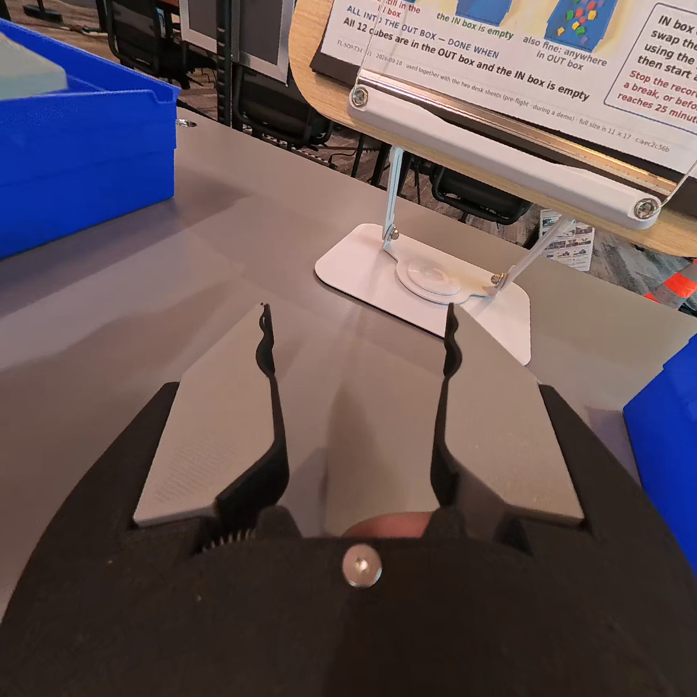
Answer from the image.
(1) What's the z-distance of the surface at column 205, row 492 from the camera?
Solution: 6.5cm.
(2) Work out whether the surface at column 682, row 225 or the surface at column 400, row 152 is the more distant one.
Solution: The surface at column 400, row 152.
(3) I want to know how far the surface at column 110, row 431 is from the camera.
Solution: 18.3cm.
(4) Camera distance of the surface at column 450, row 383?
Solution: 8.9cm.
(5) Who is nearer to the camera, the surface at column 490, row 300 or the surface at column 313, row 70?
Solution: The surface at column 313, row 70.
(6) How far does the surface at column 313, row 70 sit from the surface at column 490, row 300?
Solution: 26.8cm.
